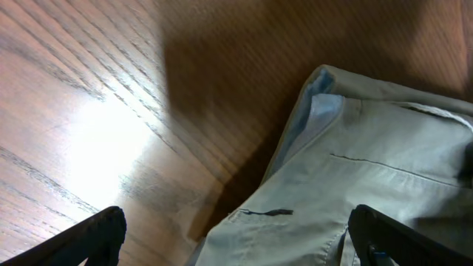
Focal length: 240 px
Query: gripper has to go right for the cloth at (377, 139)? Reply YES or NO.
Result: YES
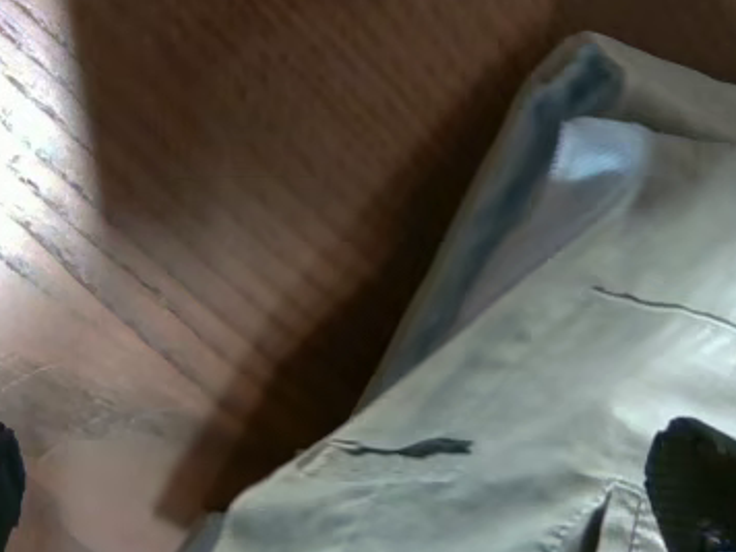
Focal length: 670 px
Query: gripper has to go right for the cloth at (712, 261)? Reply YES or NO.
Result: YES
